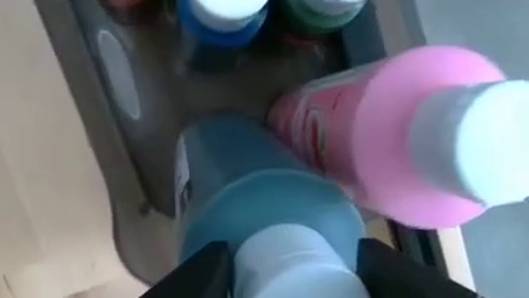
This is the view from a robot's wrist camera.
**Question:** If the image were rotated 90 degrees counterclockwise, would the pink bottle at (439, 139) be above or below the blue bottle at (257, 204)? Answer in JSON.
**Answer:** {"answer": "above"}

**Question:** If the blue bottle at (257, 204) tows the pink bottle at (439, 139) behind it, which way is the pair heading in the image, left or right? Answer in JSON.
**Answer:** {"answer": "left"}

